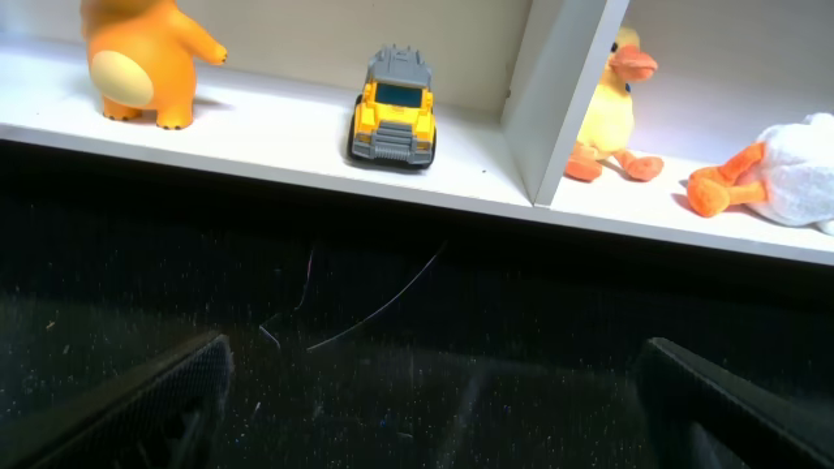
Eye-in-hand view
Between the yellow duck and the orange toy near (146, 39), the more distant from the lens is the yellow duck.
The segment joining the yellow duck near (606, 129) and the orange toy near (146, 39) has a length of 36.1 cm.
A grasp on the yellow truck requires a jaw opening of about 5.7 cm.
